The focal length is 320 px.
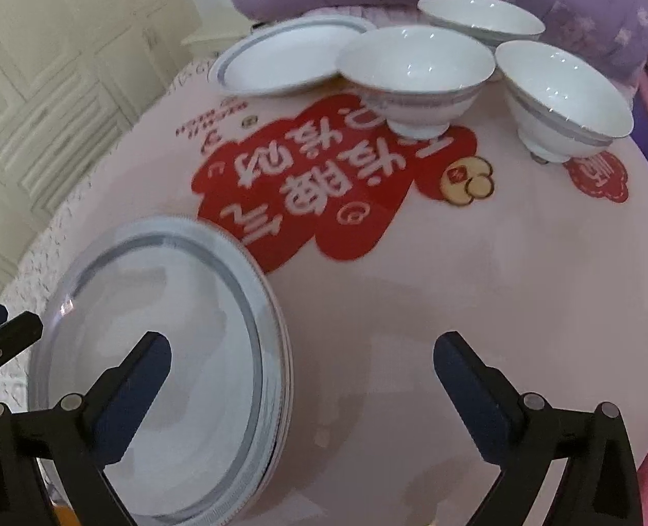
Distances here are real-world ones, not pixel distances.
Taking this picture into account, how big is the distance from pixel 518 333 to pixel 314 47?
0.356 metres

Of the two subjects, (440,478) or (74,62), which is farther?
(74,62)

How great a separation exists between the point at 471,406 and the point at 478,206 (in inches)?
5.14

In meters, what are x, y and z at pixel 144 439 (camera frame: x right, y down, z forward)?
(-0.099, 0.103, 0.138)

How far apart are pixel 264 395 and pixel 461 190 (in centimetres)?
15.9

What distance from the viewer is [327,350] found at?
15.3cm

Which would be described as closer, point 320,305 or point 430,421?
point 430,421

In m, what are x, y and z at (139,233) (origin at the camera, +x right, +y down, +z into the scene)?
(-0.119, -0.018, 0.179)

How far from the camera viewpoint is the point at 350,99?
24.5 centimetres

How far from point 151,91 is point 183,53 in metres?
0.293

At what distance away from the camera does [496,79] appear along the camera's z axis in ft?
0.740

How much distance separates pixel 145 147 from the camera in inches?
11.01

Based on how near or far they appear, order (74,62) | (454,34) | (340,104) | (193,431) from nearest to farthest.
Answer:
(193,431) < (454,34) < (340,104) < (74,62)

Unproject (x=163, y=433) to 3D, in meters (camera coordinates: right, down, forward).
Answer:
(-0.085, 0.096, 0.139)

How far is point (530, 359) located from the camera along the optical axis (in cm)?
12.7

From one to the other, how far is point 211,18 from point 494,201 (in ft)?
5.779

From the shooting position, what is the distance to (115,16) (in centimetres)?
94.4

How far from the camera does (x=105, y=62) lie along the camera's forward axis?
1047 mm

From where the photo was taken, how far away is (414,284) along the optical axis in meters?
0.160

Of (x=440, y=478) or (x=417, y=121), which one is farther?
(x=417, y=121)

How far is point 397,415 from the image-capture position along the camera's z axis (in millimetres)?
132

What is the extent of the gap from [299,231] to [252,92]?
0.159m

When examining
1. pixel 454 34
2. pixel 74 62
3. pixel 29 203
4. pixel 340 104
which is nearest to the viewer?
pixel 454 34
